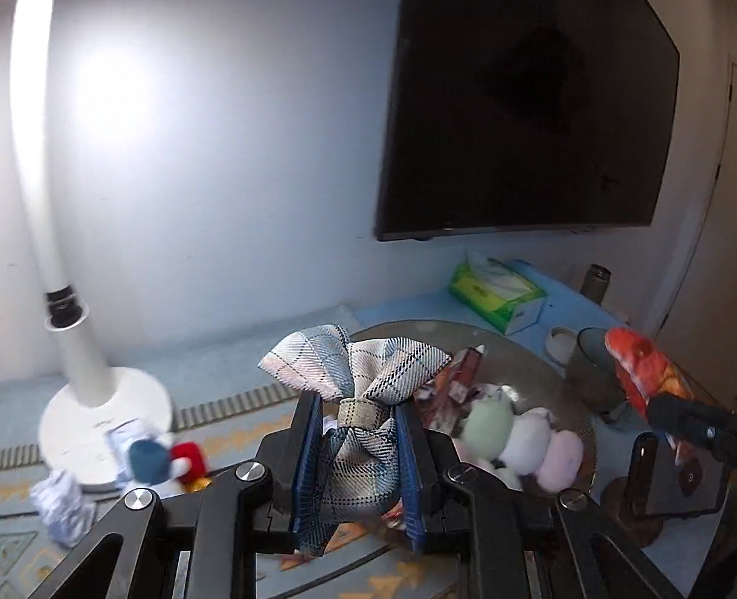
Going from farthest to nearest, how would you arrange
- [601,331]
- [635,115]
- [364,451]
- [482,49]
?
1. [635,115]
2. [601,331]
3. [482,49]
4. [364,451]

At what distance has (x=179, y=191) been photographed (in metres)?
0.335

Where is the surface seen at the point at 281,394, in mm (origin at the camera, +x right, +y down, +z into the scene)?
(-94, 103, 386)

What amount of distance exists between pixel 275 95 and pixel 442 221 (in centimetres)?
22.7

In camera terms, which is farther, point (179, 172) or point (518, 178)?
point (518, 178)

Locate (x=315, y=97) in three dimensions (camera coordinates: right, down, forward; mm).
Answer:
(-56, -220, 360)

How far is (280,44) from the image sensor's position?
30.8cm

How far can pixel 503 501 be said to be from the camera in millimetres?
67

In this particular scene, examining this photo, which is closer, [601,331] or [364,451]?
[364,451]

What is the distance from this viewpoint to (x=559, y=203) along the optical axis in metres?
0.515

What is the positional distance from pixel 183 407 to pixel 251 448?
0.091m

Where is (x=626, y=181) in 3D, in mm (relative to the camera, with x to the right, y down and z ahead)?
(550, -253, 621)

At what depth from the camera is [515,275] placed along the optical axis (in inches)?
23.46

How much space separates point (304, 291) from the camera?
484 mm

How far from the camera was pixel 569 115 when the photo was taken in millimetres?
427

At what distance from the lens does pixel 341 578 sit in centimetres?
22.4

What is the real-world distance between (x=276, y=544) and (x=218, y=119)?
0.369m

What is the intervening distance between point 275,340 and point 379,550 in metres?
0.287

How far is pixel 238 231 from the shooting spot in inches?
15.53

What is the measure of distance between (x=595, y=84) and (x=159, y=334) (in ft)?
2.332

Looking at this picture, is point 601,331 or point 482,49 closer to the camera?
point 482,49

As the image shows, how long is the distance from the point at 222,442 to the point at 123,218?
247mm

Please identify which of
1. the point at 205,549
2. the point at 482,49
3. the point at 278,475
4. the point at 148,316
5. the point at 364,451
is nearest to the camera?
the point at 205,549
